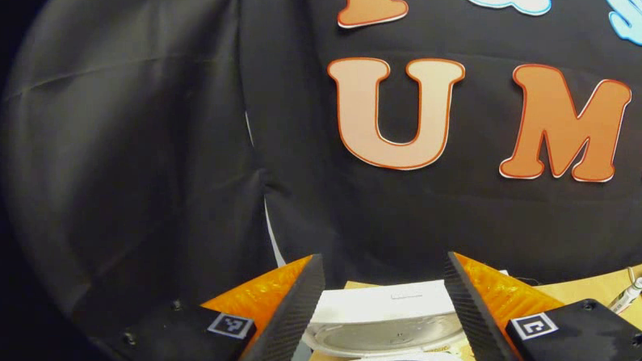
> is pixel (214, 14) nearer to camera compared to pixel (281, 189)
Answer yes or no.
yes
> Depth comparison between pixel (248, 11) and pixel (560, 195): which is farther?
pixel (248, 11)
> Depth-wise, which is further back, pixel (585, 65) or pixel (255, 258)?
pixel (255, 258)
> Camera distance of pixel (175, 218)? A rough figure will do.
582 millimetres
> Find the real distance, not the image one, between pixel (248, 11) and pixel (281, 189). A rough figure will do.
661 millimetres
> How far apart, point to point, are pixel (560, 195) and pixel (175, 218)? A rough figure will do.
989 millimetres
